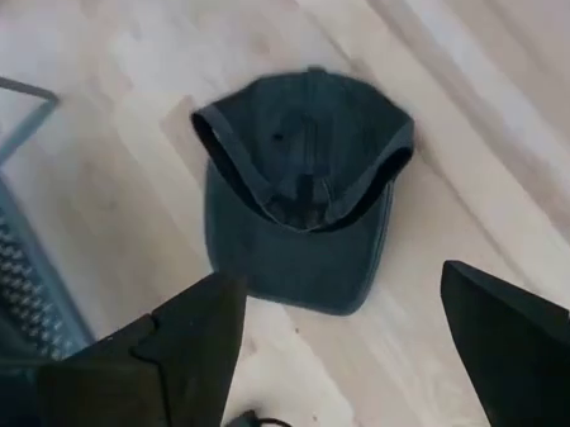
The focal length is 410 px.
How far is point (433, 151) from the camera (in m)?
0.36
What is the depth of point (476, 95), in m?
0.35
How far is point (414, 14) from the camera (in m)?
0.36
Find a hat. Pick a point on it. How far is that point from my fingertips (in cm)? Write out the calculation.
Where the fingertips would meet: at (341, 275), depth ≈ 11.0 cm
Hat: at (307, 136), depth ≈ 36.6 cm
Ahead = object depth - fingertip depth = 36.6 - 11.0 = 25.6 cm
Right of the fingertips ≈ -0.7 cm
Down from the fingertips ≈ -7.9 cm
Distance = √(ahead² + right² + down²) = √(25.6² + (-0.7)² + (-7.9)²) = 26.8 cm
